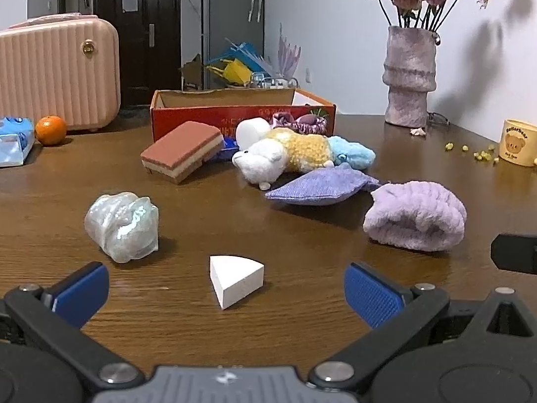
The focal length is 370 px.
proximity winner the white wedge sponge vs the tissue pack: The white wedge sponge.
real distance the orange located at column 50, row 129 to the pink case located at column 52, row 74: 0.126 m.
farther object (the pearly soft ball | the orange): The orange.
